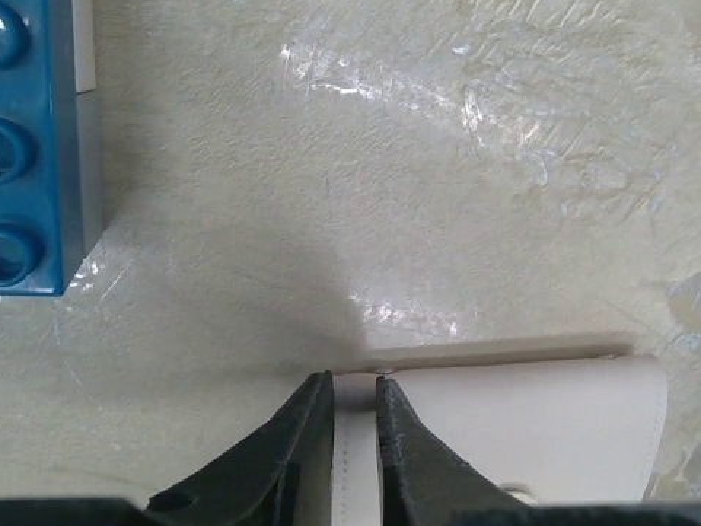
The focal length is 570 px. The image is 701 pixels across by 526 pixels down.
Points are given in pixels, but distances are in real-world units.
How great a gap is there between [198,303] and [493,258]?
0.262 feet

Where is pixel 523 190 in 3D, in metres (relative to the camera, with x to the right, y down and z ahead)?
(0.047, -0.020, 0.153)

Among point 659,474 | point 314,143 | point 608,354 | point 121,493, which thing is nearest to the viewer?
point 314,143

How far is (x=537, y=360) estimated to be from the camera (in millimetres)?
173

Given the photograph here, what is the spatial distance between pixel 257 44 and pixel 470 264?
0.08m

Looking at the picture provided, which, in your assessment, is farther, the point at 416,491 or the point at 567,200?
the point at 567,200

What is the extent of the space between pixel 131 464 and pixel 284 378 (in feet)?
0.16

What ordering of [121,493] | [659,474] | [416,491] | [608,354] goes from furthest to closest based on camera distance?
[659,474] > [608,354] > [121,493] > [416,491]

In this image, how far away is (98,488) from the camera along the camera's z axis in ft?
0.51

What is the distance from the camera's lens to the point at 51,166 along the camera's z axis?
0.09 m

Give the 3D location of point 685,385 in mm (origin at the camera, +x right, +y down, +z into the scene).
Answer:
(119, 43, 191)

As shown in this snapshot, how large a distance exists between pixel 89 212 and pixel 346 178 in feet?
0.19

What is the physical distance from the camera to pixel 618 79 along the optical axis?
0.15 meters

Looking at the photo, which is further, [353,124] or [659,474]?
[659,474]

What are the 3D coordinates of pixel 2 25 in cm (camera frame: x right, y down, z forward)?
(-4.9, -3.3, 8.3)

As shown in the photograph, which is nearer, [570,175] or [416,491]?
[416,491]

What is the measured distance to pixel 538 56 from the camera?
0.14 meters

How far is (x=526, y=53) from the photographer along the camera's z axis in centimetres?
14.1

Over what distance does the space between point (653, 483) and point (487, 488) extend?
0.17m

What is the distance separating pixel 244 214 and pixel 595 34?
99mm

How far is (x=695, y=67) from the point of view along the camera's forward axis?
152mm

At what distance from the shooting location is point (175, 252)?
13.9cm

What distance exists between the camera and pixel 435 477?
80 millimetres
